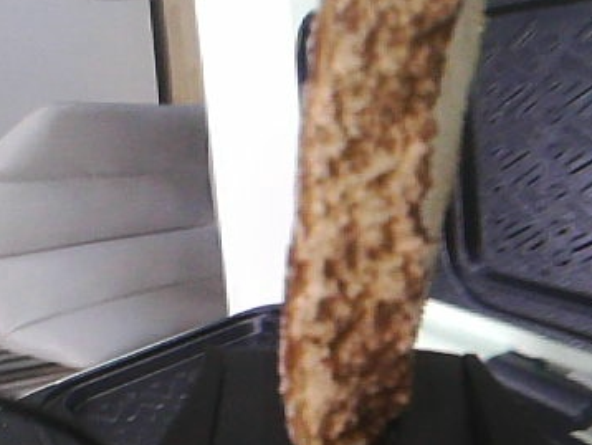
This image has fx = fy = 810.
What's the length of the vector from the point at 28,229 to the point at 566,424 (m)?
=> 1.426 metres
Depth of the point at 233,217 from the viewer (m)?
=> 0.717 metres
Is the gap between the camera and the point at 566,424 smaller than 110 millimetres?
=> nope
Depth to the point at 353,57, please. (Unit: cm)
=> 8.1 centimetres
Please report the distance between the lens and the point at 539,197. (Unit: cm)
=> 29.2 centimetres
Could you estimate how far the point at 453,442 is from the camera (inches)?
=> 3.7 inches
